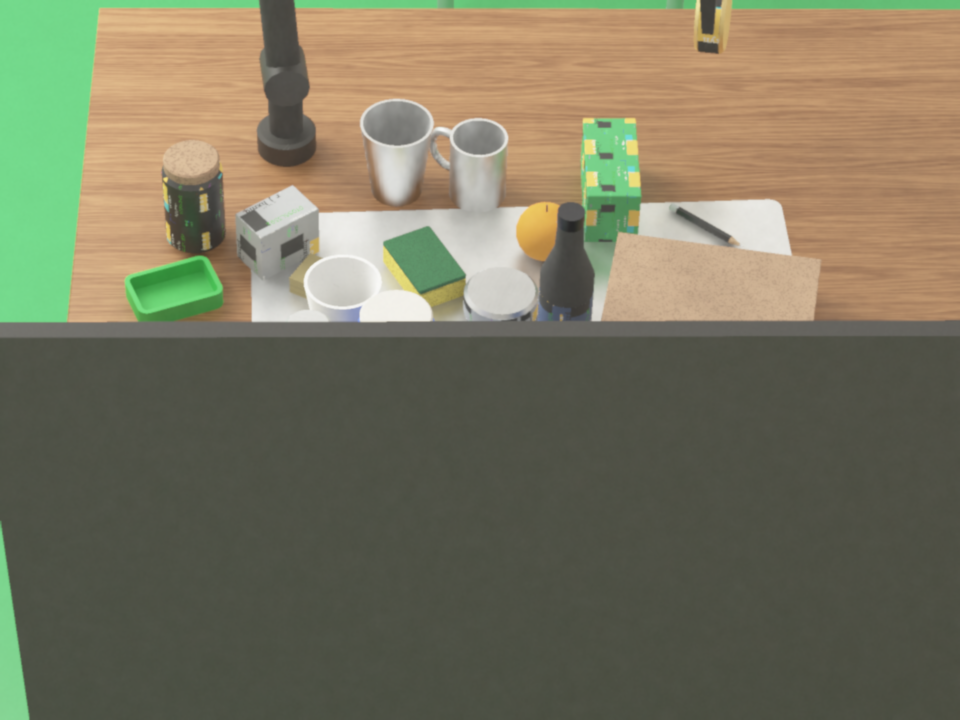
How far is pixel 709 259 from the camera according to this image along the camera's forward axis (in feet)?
10.870

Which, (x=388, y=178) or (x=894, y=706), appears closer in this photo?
(x=894, y=706)

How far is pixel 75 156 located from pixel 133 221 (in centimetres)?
123.1

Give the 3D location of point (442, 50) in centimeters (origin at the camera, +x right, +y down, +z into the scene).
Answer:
(-4.7, -38.9, 364.8)

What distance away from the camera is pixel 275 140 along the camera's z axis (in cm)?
347.0

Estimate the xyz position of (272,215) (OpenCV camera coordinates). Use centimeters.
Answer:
(-23.8, -16.6, 332.9)

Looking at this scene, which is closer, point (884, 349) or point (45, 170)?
point (884, 349)

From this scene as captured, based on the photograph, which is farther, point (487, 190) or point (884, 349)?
point (487, 190)

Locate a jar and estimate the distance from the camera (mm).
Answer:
(193, 197), 3311 mm

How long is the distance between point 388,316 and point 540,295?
172mm

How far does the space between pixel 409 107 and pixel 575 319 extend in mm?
394

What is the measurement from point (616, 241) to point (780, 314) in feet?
0.823

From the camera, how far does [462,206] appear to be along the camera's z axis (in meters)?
3.441

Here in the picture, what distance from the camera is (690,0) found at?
16.156 ft

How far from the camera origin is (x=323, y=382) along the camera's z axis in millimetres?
2670

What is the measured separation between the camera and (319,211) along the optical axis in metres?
3.437

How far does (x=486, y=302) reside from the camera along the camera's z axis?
3286mm

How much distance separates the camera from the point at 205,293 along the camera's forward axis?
10.933 feet

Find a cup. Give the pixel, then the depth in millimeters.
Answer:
(396, 149), 3364 millimeters
